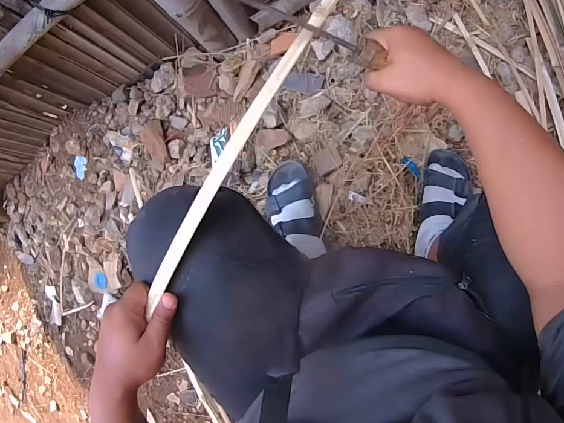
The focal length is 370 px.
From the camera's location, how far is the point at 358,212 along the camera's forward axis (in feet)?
2.332

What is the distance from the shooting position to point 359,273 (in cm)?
37.1

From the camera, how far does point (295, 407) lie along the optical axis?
0.997 feet

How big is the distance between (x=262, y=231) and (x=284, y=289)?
0.292 ft

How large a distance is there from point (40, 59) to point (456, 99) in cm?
81.6

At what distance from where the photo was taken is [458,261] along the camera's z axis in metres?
0.392

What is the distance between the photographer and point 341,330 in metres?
0.343

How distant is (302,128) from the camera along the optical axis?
2.511ft

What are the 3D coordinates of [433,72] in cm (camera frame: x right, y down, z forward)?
(14.6, -13.5, 32.4)

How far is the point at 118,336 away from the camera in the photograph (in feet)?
1.109

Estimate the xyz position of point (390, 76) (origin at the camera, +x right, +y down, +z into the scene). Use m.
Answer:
(0.107, -0.136, 0.347)

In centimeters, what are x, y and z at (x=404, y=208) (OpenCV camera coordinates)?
(23.4, -0.4, 68.9)

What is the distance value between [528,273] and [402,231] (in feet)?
1.405

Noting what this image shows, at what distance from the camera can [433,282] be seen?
342 mm

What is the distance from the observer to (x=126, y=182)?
85.9cm
